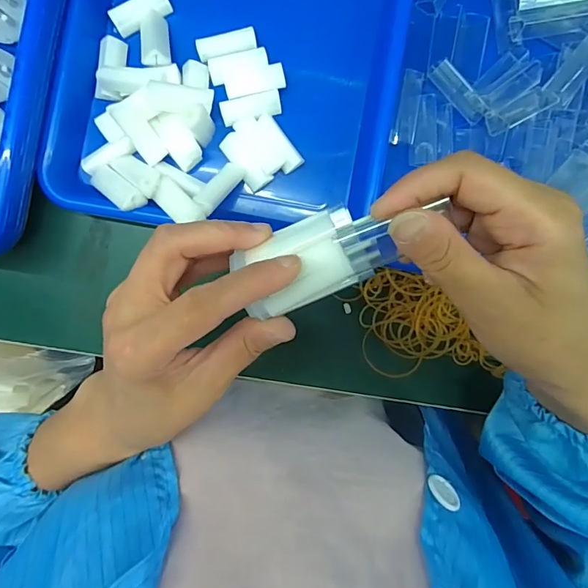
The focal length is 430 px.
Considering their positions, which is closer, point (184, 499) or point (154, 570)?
point (154, 570)

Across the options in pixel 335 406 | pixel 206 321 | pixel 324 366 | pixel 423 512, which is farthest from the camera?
pixel 324 366

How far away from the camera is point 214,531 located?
0.720 feet

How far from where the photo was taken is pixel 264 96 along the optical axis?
304 millimetres

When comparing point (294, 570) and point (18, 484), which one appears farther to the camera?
point (18, 484)

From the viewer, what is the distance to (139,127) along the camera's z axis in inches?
11.58

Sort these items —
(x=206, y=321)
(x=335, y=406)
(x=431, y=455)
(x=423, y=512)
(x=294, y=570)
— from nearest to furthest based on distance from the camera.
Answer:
(x=206, y=321)
(x=294, y=570)
(x=423, y=512)
(x=431, y=455)
(x=335, y=406)

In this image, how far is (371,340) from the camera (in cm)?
35.3

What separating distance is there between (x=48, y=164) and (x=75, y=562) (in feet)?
0.806

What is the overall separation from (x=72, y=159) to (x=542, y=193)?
310mm

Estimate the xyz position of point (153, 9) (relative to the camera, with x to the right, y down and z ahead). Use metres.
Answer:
(-0.108, -0.219, 0.297)

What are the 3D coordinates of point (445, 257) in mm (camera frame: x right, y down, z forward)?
(61, -16, 171)

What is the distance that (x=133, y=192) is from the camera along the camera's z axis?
0.960 feet

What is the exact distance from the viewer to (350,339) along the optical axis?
1.186ft

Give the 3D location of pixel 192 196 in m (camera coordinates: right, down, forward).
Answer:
(-0.072, -0.071, 0.292)

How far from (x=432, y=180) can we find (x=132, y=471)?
20.9 cm

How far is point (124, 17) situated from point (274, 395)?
309mm

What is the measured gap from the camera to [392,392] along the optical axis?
0.361 m

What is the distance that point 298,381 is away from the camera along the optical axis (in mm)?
368

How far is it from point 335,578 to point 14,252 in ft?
0.990

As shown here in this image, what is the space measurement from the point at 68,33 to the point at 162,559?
0.332m

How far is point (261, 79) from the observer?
1.001ft

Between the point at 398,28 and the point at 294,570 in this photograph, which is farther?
the point at 398,28
